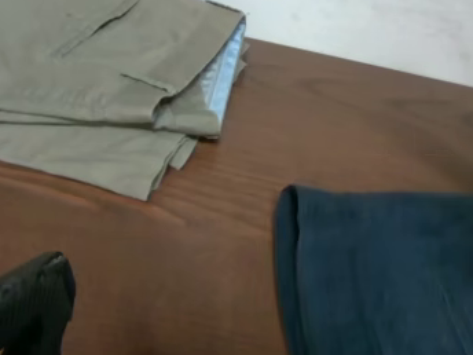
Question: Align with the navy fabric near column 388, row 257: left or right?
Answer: I'd say right.

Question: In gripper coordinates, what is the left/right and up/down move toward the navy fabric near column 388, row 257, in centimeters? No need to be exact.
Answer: Go 7 centimeters right and 16 centimeters down.

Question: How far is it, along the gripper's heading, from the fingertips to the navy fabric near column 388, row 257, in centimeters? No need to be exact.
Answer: It's 17 centimeters.

